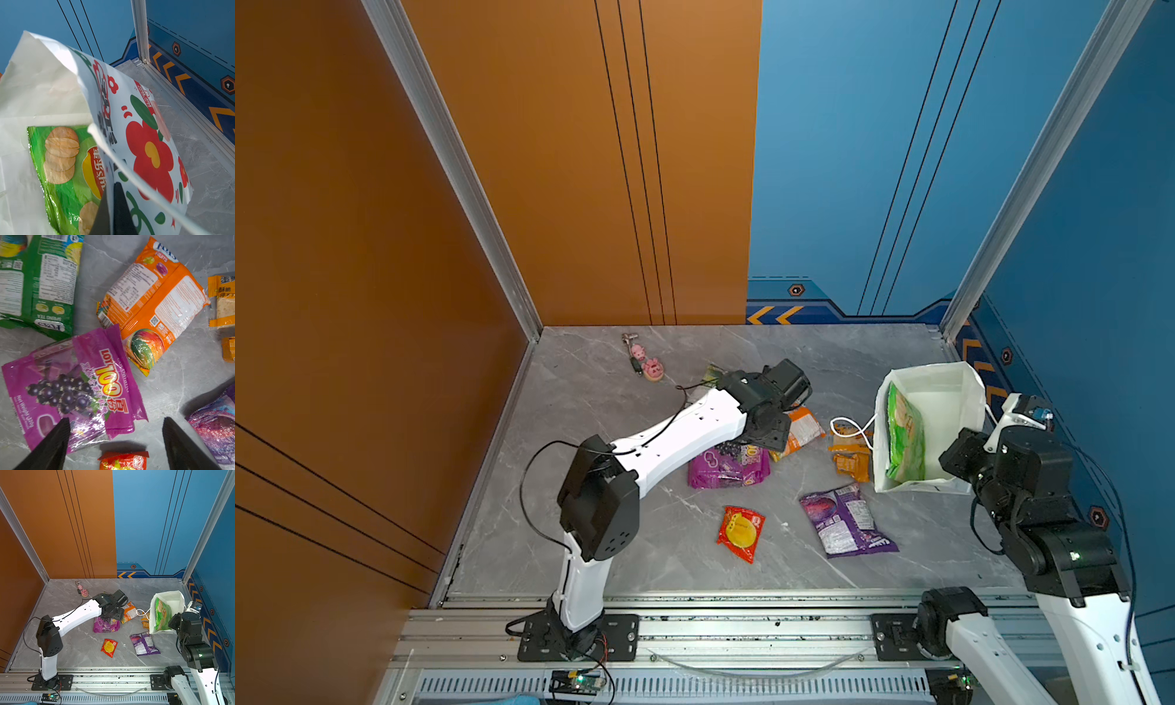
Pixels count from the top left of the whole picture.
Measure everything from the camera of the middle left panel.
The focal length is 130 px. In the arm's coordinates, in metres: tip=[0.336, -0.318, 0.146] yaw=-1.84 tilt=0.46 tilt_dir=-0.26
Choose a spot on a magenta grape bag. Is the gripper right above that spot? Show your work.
Magenta grape bag: at (75, 387)
Where the gripper would land: (115, 392)
Error right in the image ≈ -0.051 m
Error up in the image ≈ 0.007 m
Image right, in the arm's axes = (cos(yaw), sin(yaw)) = (cos(-1.84), sin(-1.84)) = (-0.266, -0.964)
Image up, in the arm's axes = (-sin(yaw), cos(yaw)) = (0.964, -0.266)
Move = error right × image right + error up × image up = -0.051 × (-0.266, -0.964) + 0.007 × (0.964, -0.266) = (0.020, 0.047) m
New position = tip + move = (0.336, -0.318) + (0.020, 0.047) = (0.356, -0.271) m
Distance to move = √(0.020² + 0.047²) = 0.051 m
Lined up (within 0.02 m)? 0.051 ≥ 0.02, so no
